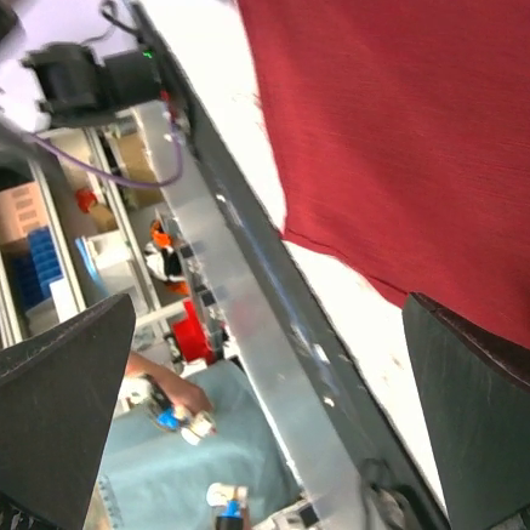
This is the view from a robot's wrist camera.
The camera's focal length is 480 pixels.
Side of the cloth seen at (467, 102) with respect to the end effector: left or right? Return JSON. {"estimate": "right"}
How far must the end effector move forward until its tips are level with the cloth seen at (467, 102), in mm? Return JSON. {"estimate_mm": 44}
